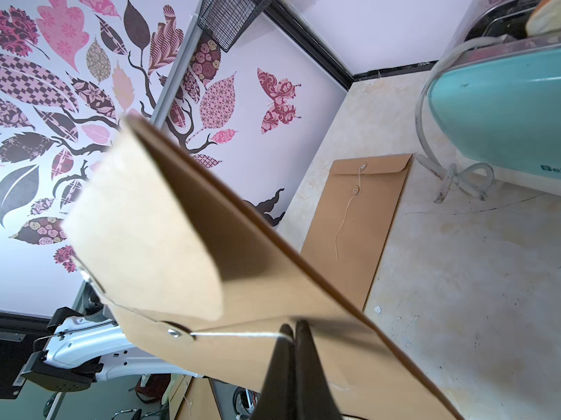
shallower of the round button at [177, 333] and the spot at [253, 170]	round button at [177, 333]
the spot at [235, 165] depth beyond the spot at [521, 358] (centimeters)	51.5
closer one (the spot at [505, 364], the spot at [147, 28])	spot at [505, 364]
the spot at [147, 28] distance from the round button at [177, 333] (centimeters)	71.0
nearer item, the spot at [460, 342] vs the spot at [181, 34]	spot at [460, 342]
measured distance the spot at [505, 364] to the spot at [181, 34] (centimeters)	85.3
